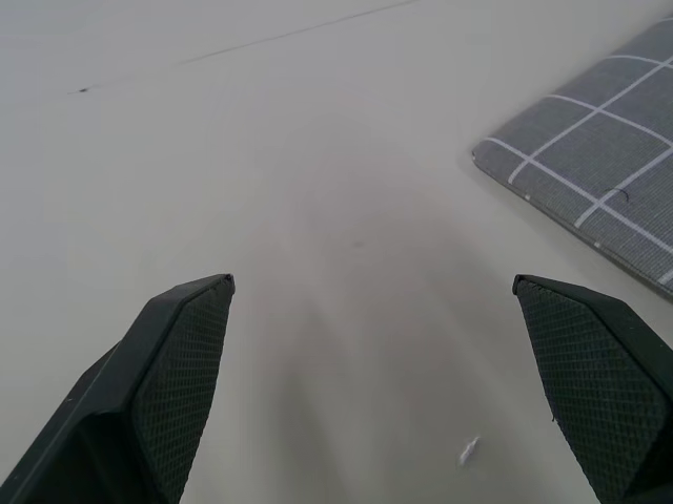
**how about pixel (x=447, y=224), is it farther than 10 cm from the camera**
Yes

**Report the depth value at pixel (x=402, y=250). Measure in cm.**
Around 17.7 cm

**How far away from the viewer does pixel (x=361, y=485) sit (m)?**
Around 0.125 m

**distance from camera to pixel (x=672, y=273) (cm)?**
Around 14.9 cm

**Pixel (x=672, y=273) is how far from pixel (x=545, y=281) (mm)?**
Around 94 mm

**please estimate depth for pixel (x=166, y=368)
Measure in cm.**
Around 6.5 cm

